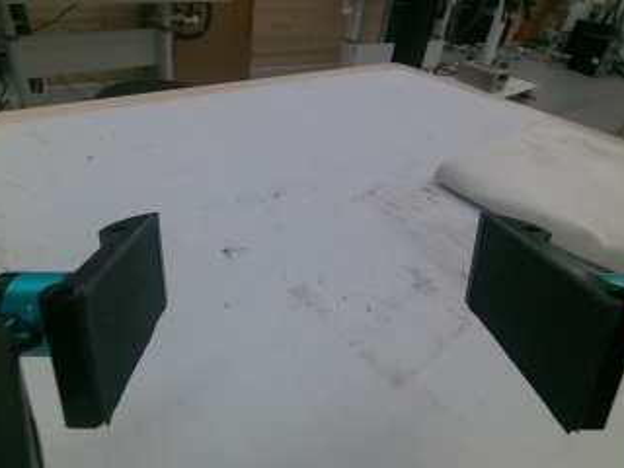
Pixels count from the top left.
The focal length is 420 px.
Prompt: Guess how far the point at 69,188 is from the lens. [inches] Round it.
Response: 11 inches

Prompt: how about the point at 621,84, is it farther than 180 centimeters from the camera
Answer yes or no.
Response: Yes

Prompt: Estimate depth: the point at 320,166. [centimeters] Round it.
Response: 36 centimeters

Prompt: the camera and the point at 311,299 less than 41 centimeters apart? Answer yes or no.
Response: Yes

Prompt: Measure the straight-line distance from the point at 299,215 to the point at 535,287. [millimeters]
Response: 216 millimeters

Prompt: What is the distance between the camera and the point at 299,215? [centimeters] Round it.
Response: 29 centimeters

